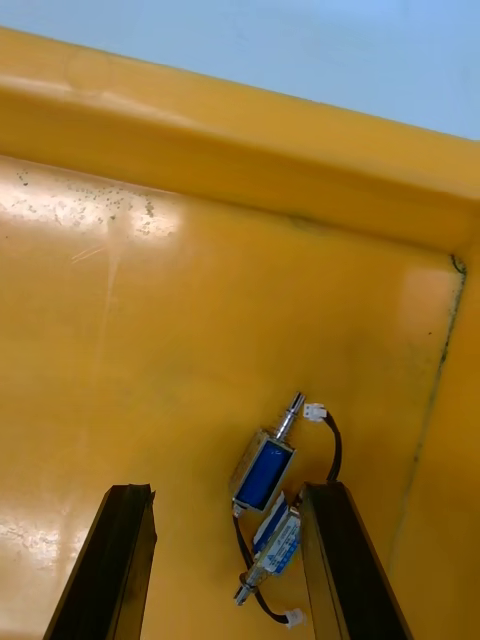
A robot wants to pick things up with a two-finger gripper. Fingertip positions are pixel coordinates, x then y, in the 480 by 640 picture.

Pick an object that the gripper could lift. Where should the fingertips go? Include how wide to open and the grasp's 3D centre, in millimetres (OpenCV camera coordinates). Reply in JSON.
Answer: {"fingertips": [[193, 458], [322, 457]], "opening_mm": 57, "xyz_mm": [12, 65, 173]}

